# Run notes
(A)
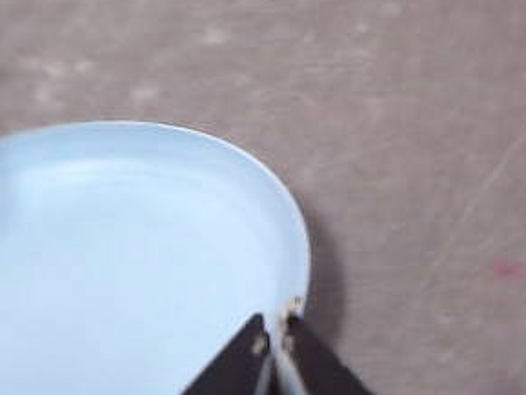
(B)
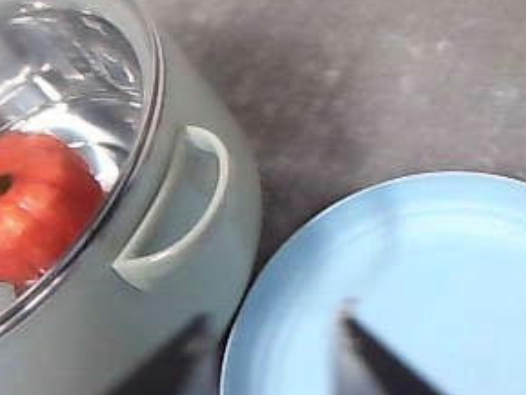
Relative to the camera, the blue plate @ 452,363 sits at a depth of 0.383 metres.
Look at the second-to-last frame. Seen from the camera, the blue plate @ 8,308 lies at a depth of 0.312 metres.
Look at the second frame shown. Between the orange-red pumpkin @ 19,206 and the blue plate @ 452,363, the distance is 0.219 metres.
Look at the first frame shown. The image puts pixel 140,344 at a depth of 0.288 metres.
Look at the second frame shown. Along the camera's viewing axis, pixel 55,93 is 0.480 metres out.
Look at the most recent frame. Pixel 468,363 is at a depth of 0.380 metres.
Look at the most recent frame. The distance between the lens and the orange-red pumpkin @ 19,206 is 0.399 metres.
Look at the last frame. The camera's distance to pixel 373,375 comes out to 0.106 metres.
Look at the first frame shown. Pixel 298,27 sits 0.460 metres from the camera.
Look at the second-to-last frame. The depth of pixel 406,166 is 0.347 metres.
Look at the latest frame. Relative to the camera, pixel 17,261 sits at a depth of 0.406 metres.
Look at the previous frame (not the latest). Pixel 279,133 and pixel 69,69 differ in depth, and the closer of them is pixel 279,133.
